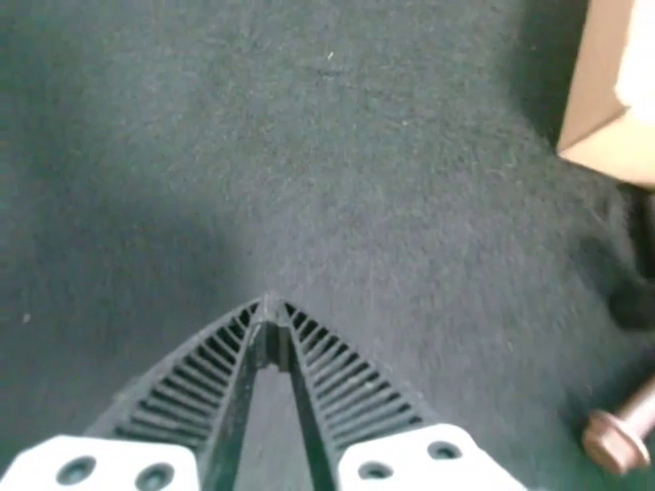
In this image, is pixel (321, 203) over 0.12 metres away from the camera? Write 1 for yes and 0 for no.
1
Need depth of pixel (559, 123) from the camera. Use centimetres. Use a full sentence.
Pixel (559, 123) has a depth from the camera of 18.4 centimetres.
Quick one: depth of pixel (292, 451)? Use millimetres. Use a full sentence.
The z-distance from the camera to pixel (292, 451) is 148 millimetres.
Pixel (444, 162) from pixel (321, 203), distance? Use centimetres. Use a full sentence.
The distance from pixel (444, 162) to pixel (321, 203) is 5.0 centimetres.
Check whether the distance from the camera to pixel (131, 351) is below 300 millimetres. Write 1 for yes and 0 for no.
1
